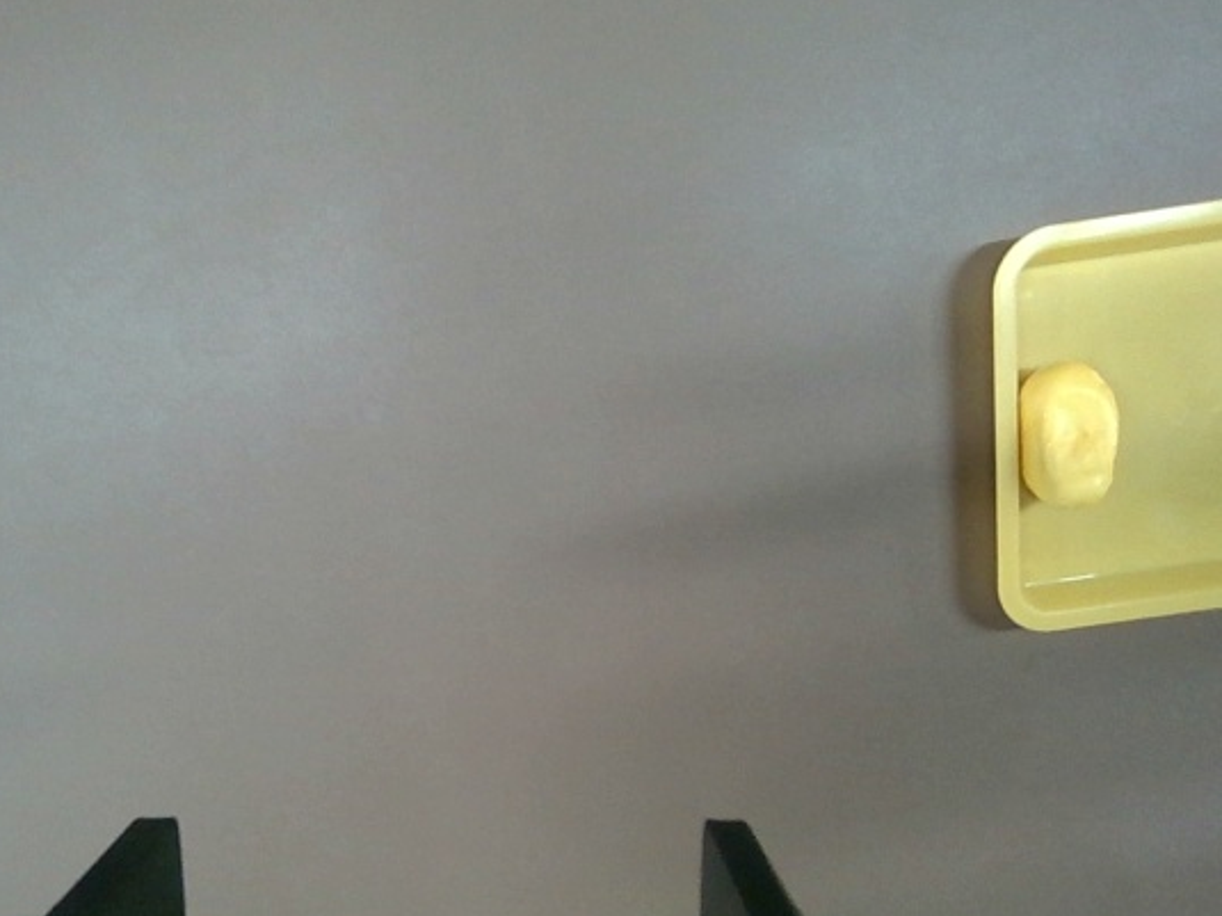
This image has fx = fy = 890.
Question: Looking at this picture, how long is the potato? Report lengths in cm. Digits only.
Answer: 9.2

